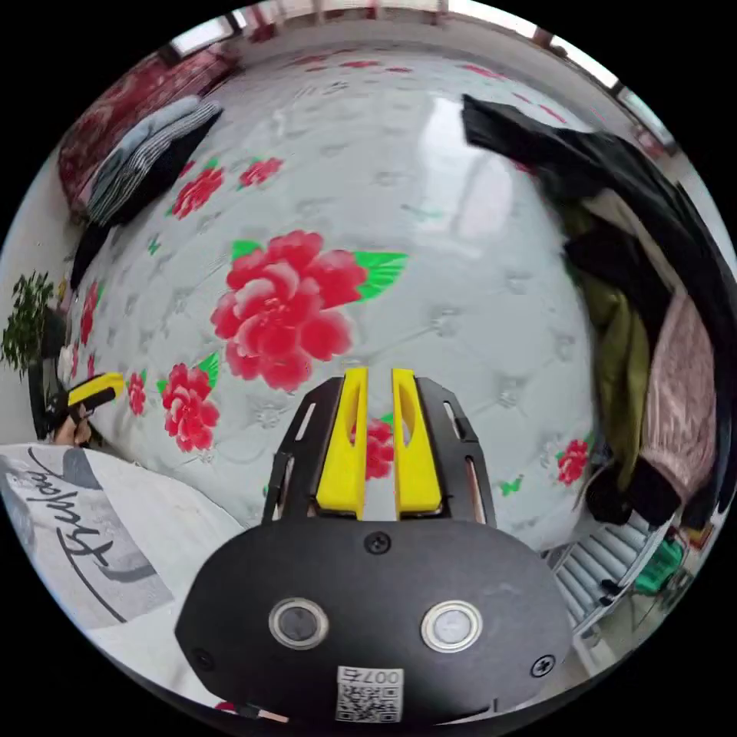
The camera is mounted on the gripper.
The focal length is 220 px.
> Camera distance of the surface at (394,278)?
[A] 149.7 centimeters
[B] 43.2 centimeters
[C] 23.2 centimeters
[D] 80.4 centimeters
C
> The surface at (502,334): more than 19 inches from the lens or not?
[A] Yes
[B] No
B
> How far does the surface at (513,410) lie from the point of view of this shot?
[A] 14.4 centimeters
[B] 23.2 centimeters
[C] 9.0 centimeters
B
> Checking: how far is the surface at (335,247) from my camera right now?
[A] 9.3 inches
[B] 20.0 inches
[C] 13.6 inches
A
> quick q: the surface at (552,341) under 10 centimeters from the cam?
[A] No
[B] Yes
A
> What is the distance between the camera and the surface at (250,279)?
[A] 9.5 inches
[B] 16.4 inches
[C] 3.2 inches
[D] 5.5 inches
A
